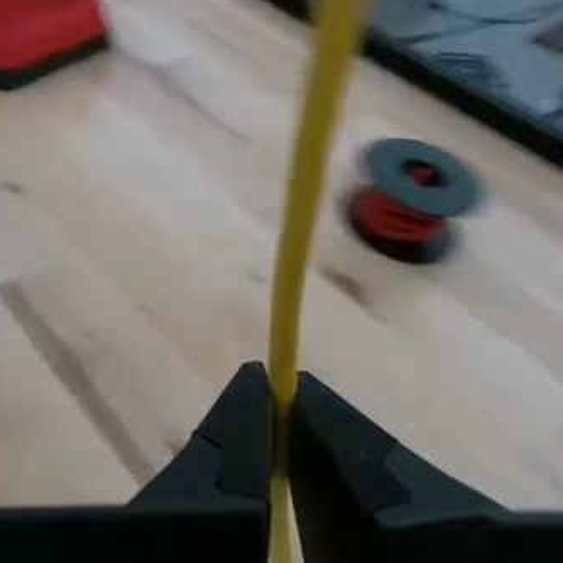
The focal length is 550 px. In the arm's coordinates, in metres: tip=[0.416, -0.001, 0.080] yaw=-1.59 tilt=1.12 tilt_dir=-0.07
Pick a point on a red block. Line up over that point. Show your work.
Red block: pixel (5, 34)
Where the gripper would land: (234, 551)
Offset right in the picture ≈ -0.137 m
Offset up in the picture ≈ 0.271 m
Picture right, in the arm's axes = (cos(yaw), sin(yaw)) = (cos(-1.59), sin(-1.59)) = (-0.019, -1.000)
Picture up, in the arm's axes = (-sin(yaw), cos(yaw)) = (1.000, -0.019)
Move = offset right × picture right + offset up × picture up = -0.137 × (-0.019, -1.000) + 0.271 × (1.000, -0.019) = (0.274, 0.132) m
Target = tip + move = (0.416, -0.001) + (0.274, 0.132) = (0.690, 0.131) m
Length of the move = √(0.274² + 0.132²) = 0.304 m
Already lined up (within 0.02 m)? 0.304 ≥ 0.02, so no
